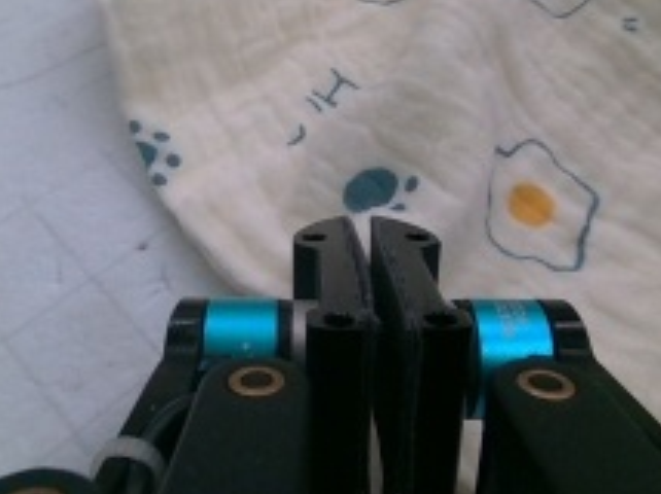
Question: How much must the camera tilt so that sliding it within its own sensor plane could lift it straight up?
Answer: 56°.

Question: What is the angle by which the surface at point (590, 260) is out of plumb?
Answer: 87°.

